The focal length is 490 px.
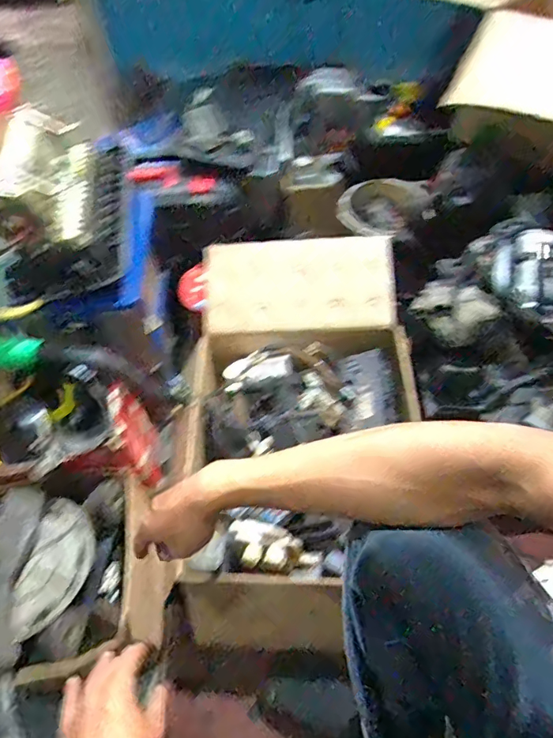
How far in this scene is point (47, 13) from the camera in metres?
1.86

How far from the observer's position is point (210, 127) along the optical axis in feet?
3.09

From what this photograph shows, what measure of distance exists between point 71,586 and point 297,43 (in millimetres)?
985

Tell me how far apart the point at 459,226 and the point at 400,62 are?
337 mm

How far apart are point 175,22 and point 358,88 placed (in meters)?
0.41

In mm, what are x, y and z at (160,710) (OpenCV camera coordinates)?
(-100, 294, 420)

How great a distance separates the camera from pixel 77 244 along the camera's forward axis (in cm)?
63.3

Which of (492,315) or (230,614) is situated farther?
(492,315)

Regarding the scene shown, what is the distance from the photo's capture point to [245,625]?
0.70 metres

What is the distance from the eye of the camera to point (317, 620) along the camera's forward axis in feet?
2.25

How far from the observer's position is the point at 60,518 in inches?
24.46

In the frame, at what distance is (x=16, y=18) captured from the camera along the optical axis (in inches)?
75.26

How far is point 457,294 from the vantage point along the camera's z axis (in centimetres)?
81.1

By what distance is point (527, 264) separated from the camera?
769 millimetres

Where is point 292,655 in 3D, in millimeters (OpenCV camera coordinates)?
(23, 401, 682)

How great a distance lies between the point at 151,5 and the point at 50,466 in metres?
0.99

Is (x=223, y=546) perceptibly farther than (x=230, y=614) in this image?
No

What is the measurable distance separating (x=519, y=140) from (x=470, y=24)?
20.2 centimetres

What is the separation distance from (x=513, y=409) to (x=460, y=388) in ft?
0.29

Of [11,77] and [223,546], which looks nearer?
[223,546]

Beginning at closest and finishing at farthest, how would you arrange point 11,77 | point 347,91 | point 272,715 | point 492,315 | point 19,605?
point 19,605, point 272,715, point 492,315, point 347,91, point 11,77

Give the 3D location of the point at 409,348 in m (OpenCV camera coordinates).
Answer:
(0.224, -0.035, 0.821)

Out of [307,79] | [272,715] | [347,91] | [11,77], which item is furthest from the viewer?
[11,77]
